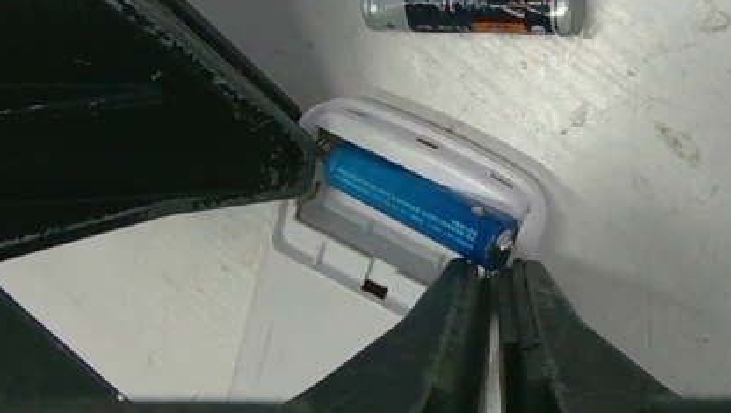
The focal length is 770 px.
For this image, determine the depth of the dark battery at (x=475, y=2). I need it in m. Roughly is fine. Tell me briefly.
I'd estimate 0.14 metres.

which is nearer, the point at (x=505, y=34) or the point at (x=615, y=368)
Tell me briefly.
the point at (x=615, y=368)

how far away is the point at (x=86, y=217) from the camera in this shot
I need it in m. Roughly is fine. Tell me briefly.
Somewhere near 0.14 metres.

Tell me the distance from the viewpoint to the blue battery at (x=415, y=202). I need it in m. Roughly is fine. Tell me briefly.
Close to 0.15 metres.

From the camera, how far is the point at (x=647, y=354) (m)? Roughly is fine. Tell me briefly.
0.15 metres or so.

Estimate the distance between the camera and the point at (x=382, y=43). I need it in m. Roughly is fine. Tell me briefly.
The depth is 0.16 metres.

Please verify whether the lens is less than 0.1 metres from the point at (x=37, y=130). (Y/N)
N

